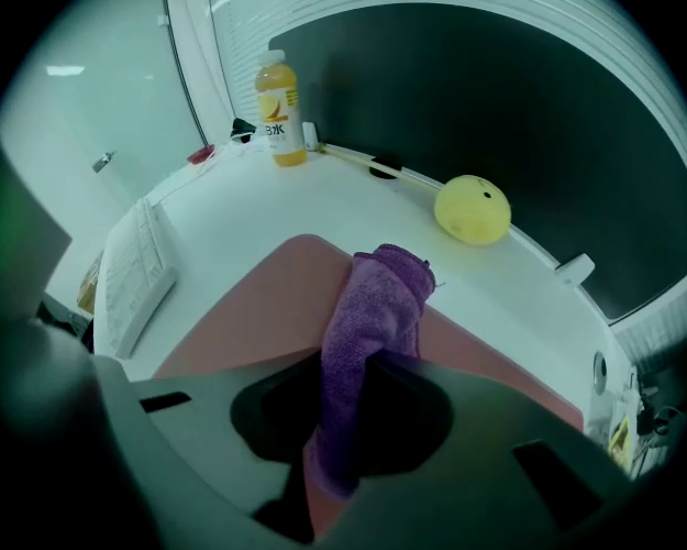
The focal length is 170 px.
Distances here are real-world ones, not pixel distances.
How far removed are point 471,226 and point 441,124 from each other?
142mm

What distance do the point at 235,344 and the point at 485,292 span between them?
0.24 meters

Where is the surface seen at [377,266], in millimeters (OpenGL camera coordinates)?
(21, 5, -101)

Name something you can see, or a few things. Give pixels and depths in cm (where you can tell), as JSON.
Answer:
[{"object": "dark panel", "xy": [488, 102]}, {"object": "purple terry cloth", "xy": [378, 322], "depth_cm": 9.1}]

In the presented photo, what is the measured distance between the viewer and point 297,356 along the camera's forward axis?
0.09 m

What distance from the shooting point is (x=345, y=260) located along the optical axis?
0.16m

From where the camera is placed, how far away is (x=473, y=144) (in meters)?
0.14

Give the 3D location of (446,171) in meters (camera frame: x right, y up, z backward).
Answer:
(0.146, 0.146, -0.188)

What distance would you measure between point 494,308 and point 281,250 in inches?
8.81

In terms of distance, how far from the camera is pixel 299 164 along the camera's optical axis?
0.27 m

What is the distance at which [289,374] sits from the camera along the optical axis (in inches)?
2.63

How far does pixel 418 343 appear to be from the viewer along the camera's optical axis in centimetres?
11.9

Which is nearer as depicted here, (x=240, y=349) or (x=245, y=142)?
(x=240, y=349)

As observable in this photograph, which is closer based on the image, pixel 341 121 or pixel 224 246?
pixel 224 246

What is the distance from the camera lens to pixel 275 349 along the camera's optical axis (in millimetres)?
119

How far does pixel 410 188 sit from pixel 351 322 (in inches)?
9.01

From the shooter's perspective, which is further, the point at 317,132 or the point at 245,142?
the point at 245,142

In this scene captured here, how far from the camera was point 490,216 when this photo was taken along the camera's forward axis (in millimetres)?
120
